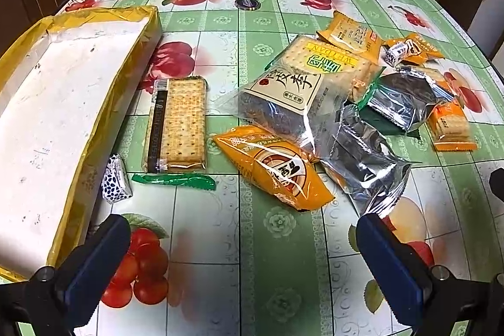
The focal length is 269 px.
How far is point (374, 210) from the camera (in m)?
0.174
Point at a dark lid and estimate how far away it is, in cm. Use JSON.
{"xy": [248, 4], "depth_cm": 35.5}
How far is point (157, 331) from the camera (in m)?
0.130
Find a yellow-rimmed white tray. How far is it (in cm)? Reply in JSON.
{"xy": [117, 96], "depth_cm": 20.0}
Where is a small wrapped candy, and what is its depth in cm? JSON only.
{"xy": [116, 178], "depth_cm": 17.6}
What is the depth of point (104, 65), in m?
0.265
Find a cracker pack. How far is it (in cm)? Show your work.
Pixel: (176, 125)
Edge pixels: (148, 127), (206, 127)
Size in the image = 206 - 148 = 58 px
Actual size ≈ 4.5 cm
Distance = focal length × actual size / size in the image = 269 × 4.5 / 58 = 20.9 cm
